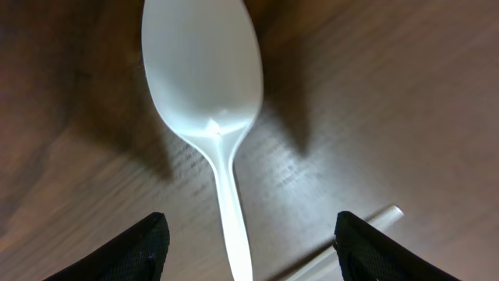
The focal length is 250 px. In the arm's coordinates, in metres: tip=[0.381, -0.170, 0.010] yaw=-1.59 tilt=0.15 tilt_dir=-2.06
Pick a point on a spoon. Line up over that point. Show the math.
Spoon: at (199, 44)
Going straight down, the gripper lands at: (241, 198)
Gap right in the image ≈ -0.012 m
Gap up in the image ≈ 0.065 m
Image right, in the arm's axes = (cos(yaw), sin(yaw)) = (cos(-1.59), sin(-1.59)) = (-0.019, -1.000)
Image up, in the arm's axes = (-sin(yaw), cos(yaw)) = (1.000, -0.019)
Move = gap right · image right + gap up · image up = -0.012 · (-0.019, -1.000) + 0.065 · (1.000, -0.019) = (0.065, 0.011) m
New position = tip + move = (0.381, -0.170) + (0.065, 0.011) = (0.446, -0.159) m
Distance to move = √(0.065² + 0.011²) = 0.066 m
Lined up already (within 0.02 m)? 0.066 ≥ 0.02, so no
